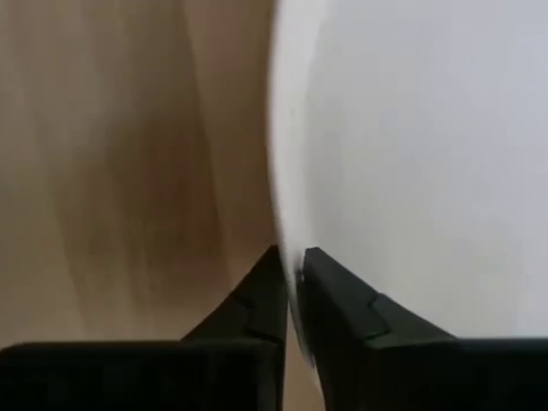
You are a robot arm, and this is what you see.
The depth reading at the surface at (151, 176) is 12.0 cm.
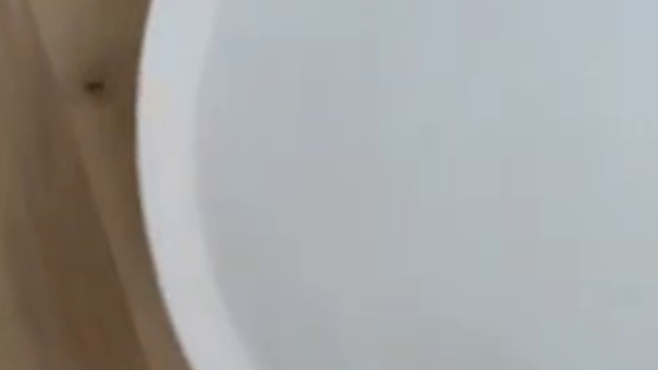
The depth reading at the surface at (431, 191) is 25.7 cm.
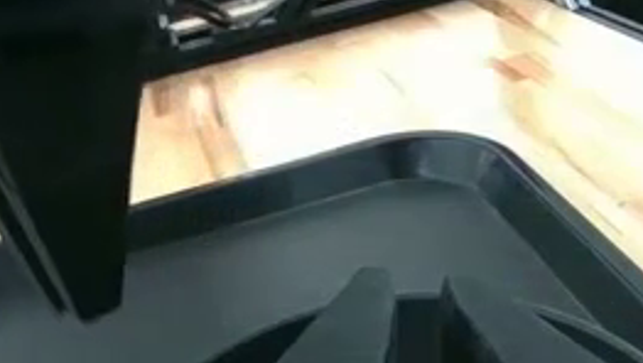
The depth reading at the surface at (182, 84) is 70.6 cm.
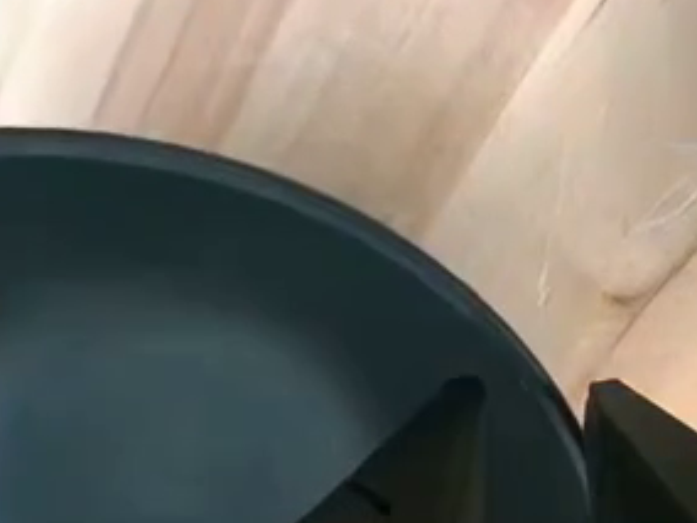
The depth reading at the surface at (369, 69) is 17.1 cm.
